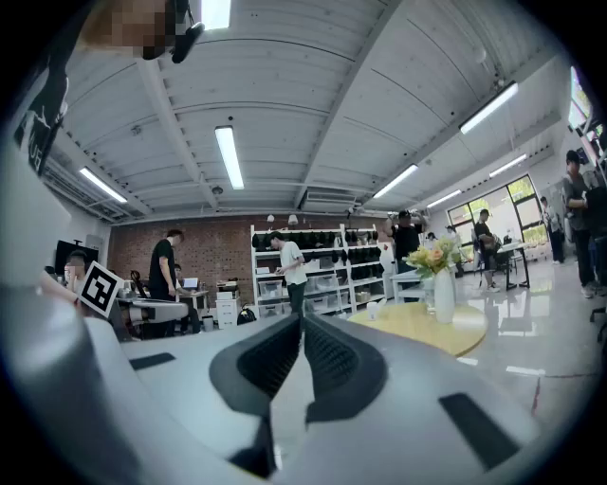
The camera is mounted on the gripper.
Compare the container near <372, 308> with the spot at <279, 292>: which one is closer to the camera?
The container near <372, 308>.
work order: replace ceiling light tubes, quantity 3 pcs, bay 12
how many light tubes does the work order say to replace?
the work order says to replace 3 pcs.
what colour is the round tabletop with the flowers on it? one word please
yellow
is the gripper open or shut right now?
it looks closed or very nearly so, with the tips of the jaws together.
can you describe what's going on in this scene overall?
it's a bright indoor workspace with a white ceiling, strip lights and a brick wall at the back. several people are standing or sitting around, with white shelves full of stuff behind them and big windows on the right. up close there's a vase of flowers on a round table.
